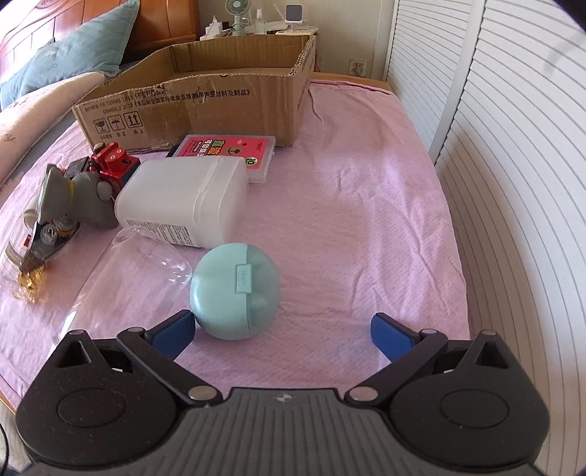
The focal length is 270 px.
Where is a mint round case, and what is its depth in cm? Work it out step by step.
Pixel: (236, 289)
Edge pixels: (190, 291), (279, 291)
Size in pixels = 279 - 190 = 89 px
True size ≈ 4.9 cm
Distance from the camera = focal length · true size / size in pixels = 270 · 4.9 / 89 = 14.9 cm
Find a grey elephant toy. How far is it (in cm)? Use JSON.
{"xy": [73, 198], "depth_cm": 16.3}
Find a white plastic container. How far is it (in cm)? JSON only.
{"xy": [183, 201], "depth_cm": 15.8}
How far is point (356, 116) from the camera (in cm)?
29.1
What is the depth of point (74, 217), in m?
0.17
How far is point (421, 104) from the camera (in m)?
0.69
